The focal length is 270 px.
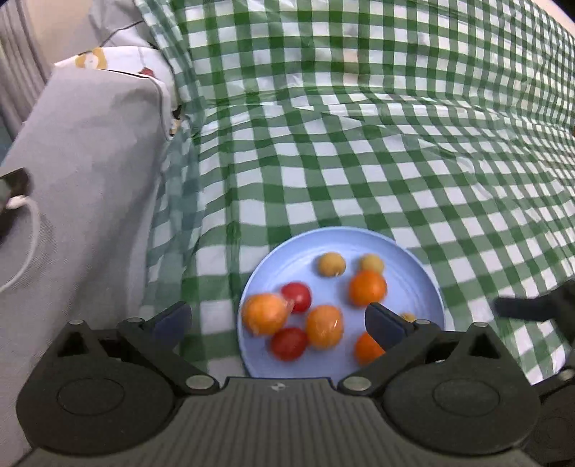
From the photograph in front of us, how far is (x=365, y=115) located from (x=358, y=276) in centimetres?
33.1

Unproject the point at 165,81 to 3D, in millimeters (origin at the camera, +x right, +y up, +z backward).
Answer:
(-195, 269, -367)

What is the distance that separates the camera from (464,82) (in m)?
0.466

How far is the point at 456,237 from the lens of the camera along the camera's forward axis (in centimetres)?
29.4

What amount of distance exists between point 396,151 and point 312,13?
1.028 feet

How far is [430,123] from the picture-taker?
0.439 metres

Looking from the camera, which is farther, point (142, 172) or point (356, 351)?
point (142, 172)

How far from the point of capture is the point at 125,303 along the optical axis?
24.1cm

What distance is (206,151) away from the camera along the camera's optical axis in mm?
389

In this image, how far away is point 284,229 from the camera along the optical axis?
31.0 cm

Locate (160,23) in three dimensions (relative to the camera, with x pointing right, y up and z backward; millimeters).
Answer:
(-210, 378, -317)

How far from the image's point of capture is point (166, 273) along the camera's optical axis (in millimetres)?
241

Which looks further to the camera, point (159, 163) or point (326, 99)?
point (326, 99)

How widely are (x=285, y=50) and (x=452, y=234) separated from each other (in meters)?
0.437

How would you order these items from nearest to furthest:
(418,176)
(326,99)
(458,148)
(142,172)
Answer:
1. (142,172)
2. (418,176)
3. (458,148)
4. (326,99)

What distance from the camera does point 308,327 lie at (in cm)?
21.9

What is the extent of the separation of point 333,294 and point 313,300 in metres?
0.021

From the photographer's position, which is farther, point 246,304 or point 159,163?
point 159,163

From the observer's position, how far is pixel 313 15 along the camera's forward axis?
0.374 m

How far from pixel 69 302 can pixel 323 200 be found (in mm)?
300

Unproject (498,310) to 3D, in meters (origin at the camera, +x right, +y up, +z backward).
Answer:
(0.257, -0.083, -0.227)

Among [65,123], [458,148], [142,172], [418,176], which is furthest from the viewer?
[458,148]

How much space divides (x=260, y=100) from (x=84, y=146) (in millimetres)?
351
